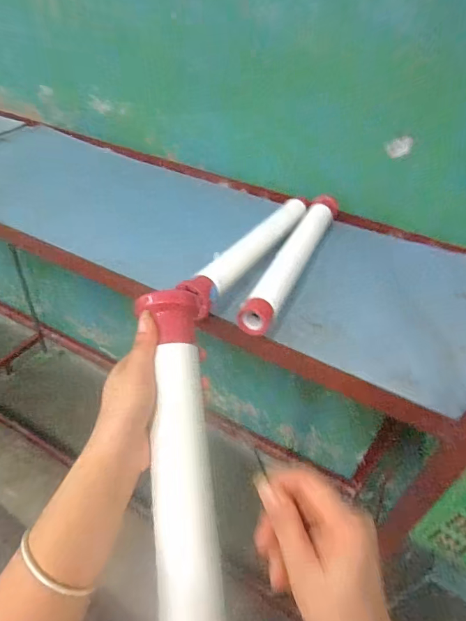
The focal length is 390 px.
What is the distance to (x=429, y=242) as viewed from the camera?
81.8 cm

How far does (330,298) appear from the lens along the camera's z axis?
2.145 ft

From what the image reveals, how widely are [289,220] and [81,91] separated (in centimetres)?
75.7

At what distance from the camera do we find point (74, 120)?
3.668 feet

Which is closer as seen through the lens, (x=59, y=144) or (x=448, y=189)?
(x=448, y=189)

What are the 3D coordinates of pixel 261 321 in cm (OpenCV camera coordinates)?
(3.8, 1.5, 53.4)

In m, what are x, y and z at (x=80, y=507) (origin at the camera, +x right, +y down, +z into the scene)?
(-0.105, 0.136, 0.271)

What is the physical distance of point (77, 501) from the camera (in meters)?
0.273

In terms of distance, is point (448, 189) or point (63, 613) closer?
point (63, 613)

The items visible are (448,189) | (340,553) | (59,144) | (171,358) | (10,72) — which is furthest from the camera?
(10,72)

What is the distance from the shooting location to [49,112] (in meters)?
1.147

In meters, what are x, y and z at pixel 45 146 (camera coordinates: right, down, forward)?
(-0.499, -0.438, 1.048)

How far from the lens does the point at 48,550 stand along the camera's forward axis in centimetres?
25.6

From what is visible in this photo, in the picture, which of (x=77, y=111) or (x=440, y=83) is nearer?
(x=440, y=83)

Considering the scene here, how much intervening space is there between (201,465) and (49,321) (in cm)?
164.1

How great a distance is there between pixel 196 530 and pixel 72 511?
90 millimetres

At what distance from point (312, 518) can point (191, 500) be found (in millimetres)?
97

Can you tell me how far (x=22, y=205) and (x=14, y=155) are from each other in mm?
132

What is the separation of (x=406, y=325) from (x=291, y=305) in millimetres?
184

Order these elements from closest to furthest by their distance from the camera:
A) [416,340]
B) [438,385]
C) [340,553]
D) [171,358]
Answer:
1. [340,553]
2. [171,358]
3. [438,385]
4. [416,340]

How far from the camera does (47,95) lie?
1145mm

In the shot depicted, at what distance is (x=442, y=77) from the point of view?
706 mm

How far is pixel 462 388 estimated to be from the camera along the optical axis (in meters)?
0.525
